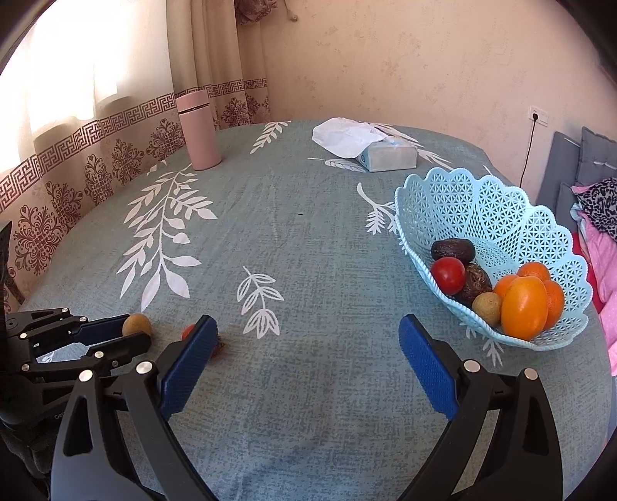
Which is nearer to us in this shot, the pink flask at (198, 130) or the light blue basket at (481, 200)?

The light blue basket.

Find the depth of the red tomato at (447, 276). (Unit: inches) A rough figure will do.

About 6 in.

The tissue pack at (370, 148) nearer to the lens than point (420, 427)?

Nope.

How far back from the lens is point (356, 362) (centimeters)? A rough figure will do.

About 14 cm.

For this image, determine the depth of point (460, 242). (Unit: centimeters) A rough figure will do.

About 17 cm.

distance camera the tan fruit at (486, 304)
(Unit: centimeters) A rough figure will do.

About 12 cm.

